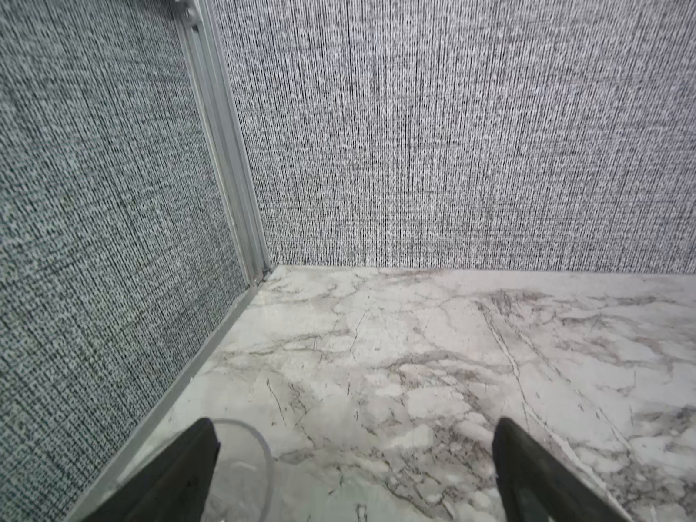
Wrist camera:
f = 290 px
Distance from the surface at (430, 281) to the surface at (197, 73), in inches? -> approx. 17.8 inches
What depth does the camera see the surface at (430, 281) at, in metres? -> approx. 0.457 metres
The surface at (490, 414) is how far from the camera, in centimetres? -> approx. 26.3 centimetres
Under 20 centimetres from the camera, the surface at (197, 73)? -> no
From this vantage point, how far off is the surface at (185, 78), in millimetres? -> approx. 421 millimetres
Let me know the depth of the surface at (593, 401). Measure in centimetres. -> approx. 26.6 centimetres
